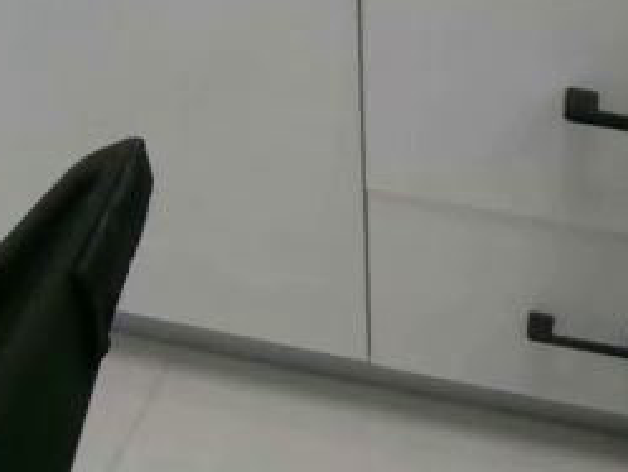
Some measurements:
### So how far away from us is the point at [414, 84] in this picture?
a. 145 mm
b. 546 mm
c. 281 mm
b.

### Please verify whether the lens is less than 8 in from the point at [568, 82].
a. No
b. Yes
a.

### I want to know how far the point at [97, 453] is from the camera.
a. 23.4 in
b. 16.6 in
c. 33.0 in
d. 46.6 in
c.

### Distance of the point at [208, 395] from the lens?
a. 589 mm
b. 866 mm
b.

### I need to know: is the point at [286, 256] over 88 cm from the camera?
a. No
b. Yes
a.

